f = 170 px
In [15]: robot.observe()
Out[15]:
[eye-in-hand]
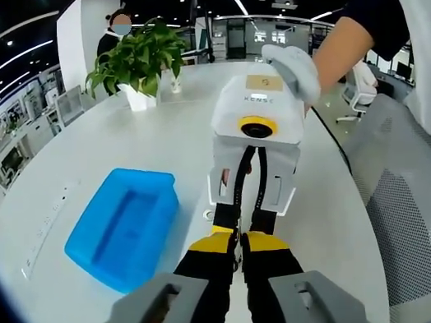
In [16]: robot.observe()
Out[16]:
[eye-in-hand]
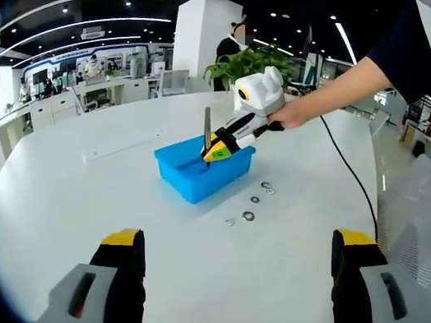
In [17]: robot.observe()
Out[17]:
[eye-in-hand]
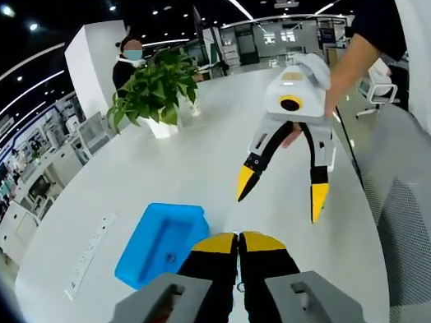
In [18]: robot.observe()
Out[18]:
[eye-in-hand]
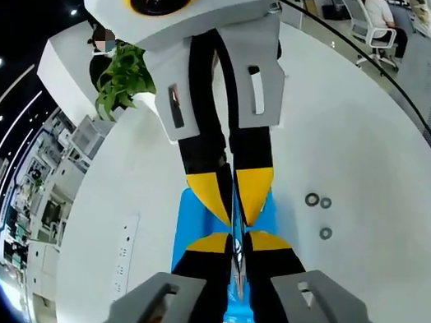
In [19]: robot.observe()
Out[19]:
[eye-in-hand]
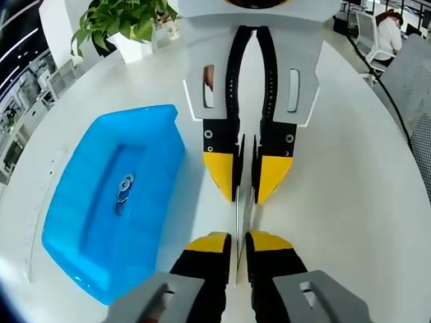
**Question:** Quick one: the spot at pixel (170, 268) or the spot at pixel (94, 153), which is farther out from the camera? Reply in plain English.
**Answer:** For the spot at pixel (94, 153) versus the spot at pixel (170, 268), the deeper object is the spot at pixel (94, 153).

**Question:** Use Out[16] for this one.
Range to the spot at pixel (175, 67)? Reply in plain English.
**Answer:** The spot at pixel (175, 67) sits 334.8cm from the camera.

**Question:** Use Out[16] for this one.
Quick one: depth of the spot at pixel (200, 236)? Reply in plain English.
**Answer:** The depth of the spot at pixel (200, 236) is 22.2cm.

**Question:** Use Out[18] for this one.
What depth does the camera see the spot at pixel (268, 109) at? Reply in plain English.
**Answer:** The distance from the camera to the spot at pixel (268, 109) is 8.3cm.

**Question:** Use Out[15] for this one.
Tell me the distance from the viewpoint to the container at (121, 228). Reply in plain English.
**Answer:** The picture puts the container at (121, 228) at a depth of 22.5cm.

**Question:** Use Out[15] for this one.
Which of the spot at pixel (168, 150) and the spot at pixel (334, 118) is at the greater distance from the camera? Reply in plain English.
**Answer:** Between the spot at pixel (168, 150) and the spot at pixel (334, 118), the greater distance from the camera belongs to the spot at pixel (334, 118).

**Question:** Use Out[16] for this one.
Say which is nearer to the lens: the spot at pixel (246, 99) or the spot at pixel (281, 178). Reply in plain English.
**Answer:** Of the spot at pixel (246, 99) and the spot at pixel (281, 178), the camera is closer to the spot at pixel (246, 99).

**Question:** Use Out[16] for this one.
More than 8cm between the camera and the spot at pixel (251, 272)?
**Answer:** yes

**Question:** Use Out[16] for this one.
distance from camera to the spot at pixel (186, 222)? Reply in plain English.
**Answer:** Looking through the camera, the spot at pixel (186, 222) is about 24.2cm away.

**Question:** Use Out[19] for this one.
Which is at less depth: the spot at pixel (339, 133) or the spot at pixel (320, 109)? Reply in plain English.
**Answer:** Between the spot at pixel (339, 133) and the spot at pixel (320, 109), the one closer to the camera is the spot at pixel (339, 133).

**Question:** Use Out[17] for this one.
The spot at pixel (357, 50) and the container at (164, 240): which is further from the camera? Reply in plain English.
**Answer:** Of the spot at pixel (357, 50) and the container at (164, 240), the one with the larger depth is the container at (164, 240).

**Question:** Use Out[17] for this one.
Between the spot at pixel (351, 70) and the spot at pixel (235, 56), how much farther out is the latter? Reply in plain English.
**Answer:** The camera's distance to the spot at pixel (235, 56) is greater than its distance to the spot at pixel (351, 70) by 490.0cm.

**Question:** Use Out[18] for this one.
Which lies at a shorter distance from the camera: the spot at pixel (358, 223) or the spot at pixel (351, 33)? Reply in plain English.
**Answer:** Between the spot at pixel (358, 223) and the spot at pixel (351, 33), the one more in the foreground is the spot at pixel (358, 223).

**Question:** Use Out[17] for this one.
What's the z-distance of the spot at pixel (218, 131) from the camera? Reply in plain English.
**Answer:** The distance from the camera to the spot at pixel (218, 131) comes out to 60.6cm.

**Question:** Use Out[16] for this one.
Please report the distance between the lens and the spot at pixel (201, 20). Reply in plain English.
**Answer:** The spot at pixel (201, 20) appears at a camera distance of 240.9cm.

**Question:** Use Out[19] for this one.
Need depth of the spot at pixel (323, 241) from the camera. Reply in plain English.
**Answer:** The camera depth at the spot at pixel (323, 241) is 10.5cm.

